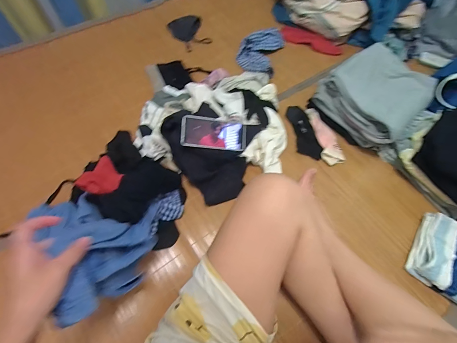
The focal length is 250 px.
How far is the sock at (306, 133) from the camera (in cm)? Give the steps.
Opposite edges: (291, 106), (316, 160)
Physical size parallel to the image plane ≈ 18.4 cm
Apparent size = √((316 - 291)² + (160 - 106)²) = 60 px
Distance = focal length × physical size / apparent size = 250 × 18.4 / 60 = 76.7 cm
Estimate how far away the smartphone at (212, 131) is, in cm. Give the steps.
Opposite edges: (181, 129), (245, 136)
Physical size parallel to the image plane ≈ 16.9 cm
Apparent size = √((245 - 181)² + (136 - 129)²) = 64 px
Distance = focal length × physical size / apparent size = 250 × 16.9 / 64 = 66.0 cm
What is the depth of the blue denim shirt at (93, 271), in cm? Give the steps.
Opposite edges: (84, 194), (84, 318)
Physical size parallel to the image plane ≈ 21.0 cm
Apparent size = 318 - 194 = 124 px
Distance = focal length × physical size / apparent size = 250 × 21.0 / 124 = 42.3 cm
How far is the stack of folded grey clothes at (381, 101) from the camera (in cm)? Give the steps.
Opposite edges: (425, 74), (360, 146)
Physical size parallel to the image plane ≈ 28.9 cm
Apparent size = √((425 - 360)² + (146 - 74)²) = 97 px
Distance = focal length × physical size / apparent size = 250 × 28.9 / 97 = 74.5 cm
